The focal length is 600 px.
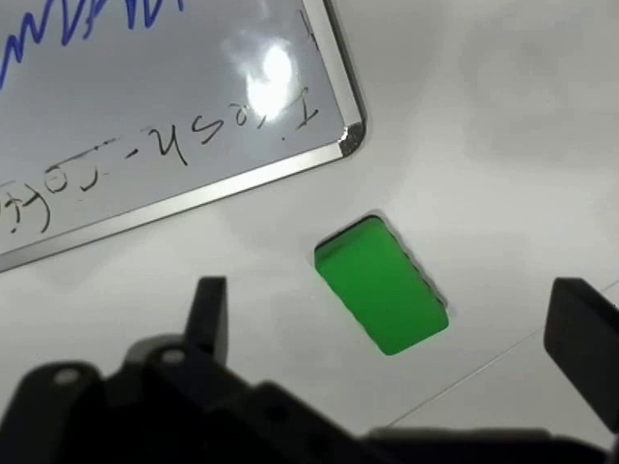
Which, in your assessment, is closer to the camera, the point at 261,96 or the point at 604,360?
the point at 604,360

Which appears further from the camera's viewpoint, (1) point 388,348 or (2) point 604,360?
(1) point 388,348

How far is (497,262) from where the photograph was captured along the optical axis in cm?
43.8

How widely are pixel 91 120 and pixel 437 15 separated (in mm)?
225

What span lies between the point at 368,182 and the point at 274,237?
0.254 ft

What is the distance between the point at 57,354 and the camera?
1.551 feet

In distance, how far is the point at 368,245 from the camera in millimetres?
414

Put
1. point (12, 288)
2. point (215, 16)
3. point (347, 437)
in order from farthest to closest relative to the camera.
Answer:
point (12, 288)
point (215, 16)
point (347, 437)

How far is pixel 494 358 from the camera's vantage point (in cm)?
47.9

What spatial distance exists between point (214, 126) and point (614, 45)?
0.247 metres

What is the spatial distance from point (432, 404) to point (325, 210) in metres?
0.200

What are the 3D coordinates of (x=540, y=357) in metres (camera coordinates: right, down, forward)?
(0.181, 0.098, 0.479)

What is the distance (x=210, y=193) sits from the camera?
0.404m

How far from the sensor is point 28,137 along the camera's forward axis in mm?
382

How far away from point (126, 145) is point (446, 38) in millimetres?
212

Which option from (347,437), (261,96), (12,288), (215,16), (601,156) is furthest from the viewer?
(12,288)

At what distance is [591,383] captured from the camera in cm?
14.2

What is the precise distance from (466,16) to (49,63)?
25.4 centimetres

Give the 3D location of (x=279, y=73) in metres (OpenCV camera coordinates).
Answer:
(-0.019, -0.098, 0.366)

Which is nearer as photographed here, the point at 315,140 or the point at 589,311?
the point at 589,311

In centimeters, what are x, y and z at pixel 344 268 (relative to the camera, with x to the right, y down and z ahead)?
(2.4, 2.6, 42.0)

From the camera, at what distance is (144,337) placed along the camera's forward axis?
0.465m

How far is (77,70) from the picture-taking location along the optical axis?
0.363 metres
